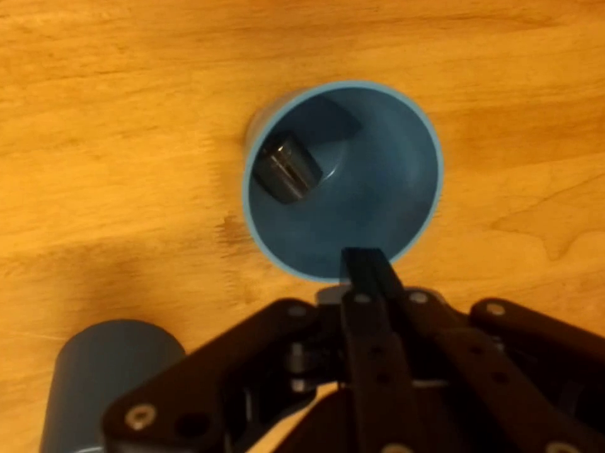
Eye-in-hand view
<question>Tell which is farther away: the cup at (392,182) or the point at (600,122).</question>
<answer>That's the point at (600,122).</answer>
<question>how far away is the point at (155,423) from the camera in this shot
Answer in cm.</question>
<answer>Its depth is about 8 cm.</answer>
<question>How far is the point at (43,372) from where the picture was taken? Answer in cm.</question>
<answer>Its depth is about 26 cm.</answer>
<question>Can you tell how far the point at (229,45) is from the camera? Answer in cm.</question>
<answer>That's 22 cm.</answer>
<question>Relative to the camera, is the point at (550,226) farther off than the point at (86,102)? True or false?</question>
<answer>true</answer>
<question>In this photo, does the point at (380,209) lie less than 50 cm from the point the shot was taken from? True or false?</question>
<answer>true</answer>
